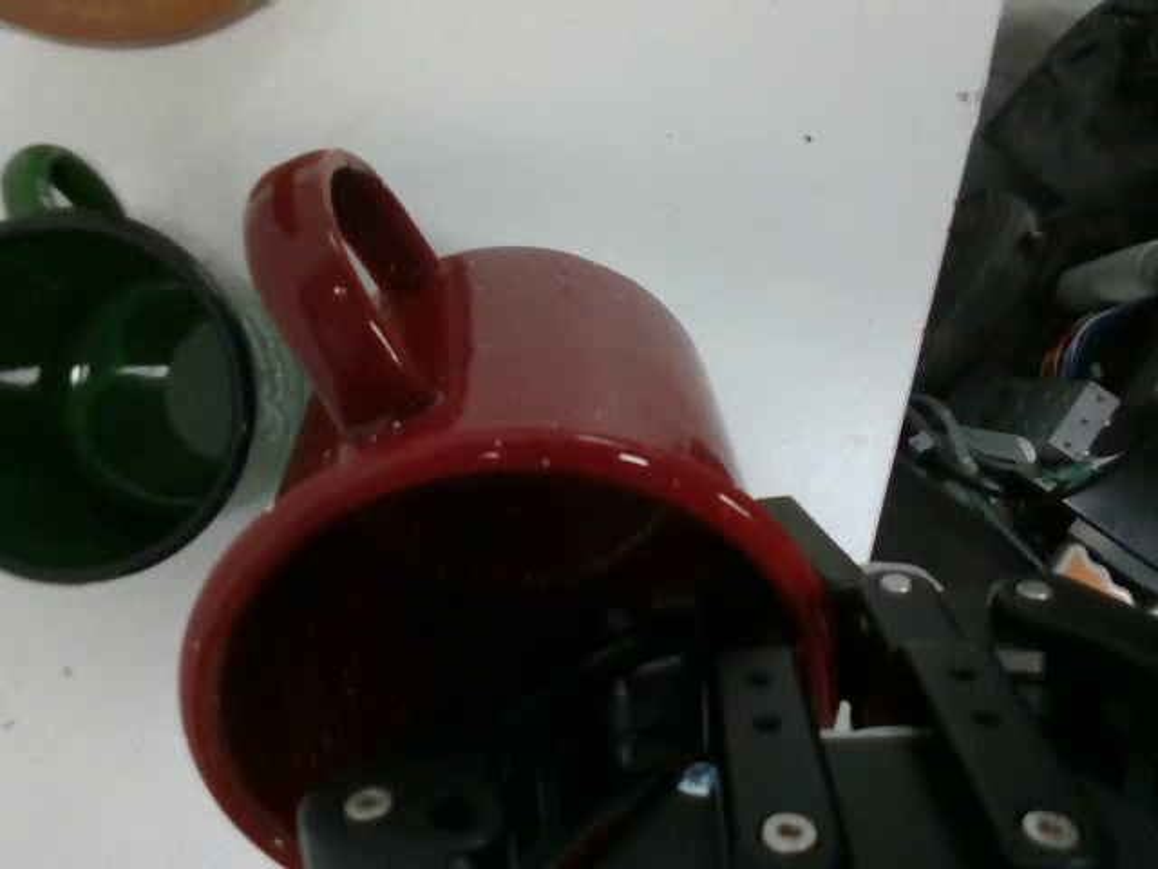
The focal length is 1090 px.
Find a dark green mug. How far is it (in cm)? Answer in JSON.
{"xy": [118, 419], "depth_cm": 33.5}
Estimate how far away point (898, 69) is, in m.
0.337
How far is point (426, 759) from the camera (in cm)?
11.9
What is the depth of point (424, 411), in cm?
13.8
